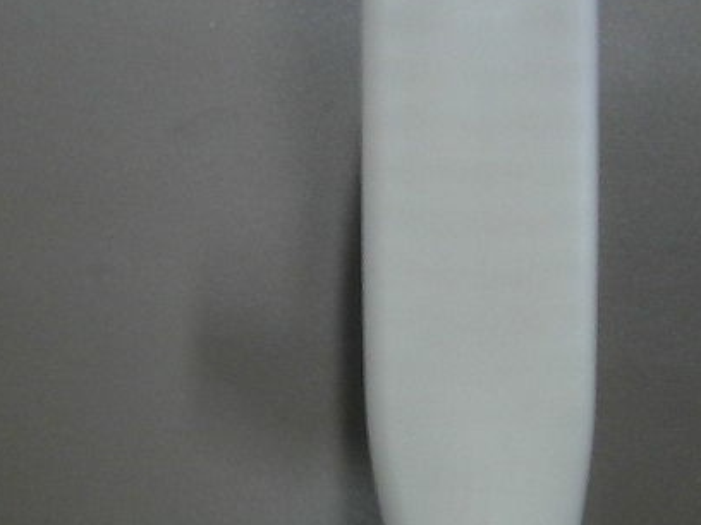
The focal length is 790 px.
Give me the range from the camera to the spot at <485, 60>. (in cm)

12.2cm.

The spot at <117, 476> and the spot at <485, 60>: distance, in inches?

6.6in.

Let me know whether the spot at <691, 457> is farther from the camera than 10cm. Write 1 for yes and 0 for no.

1

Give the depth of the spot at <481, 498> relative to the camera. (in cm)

12.0cm.

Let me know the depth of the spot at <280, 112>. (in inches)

9.1in.

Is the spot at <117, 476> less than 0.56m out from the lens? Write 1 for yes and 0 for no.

1

